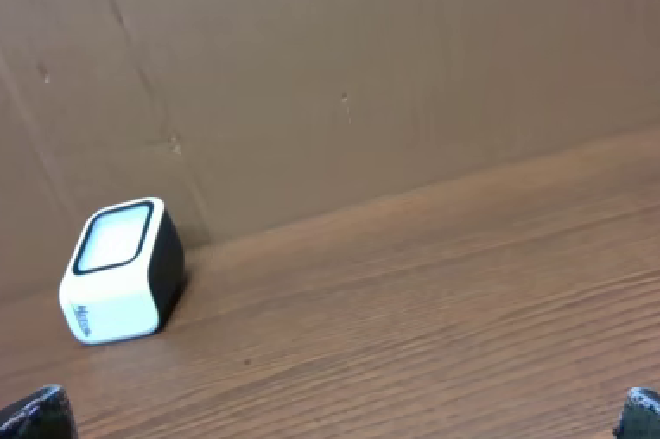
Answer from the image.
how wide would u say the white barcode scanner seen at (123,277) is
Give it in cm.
~11.3 cm
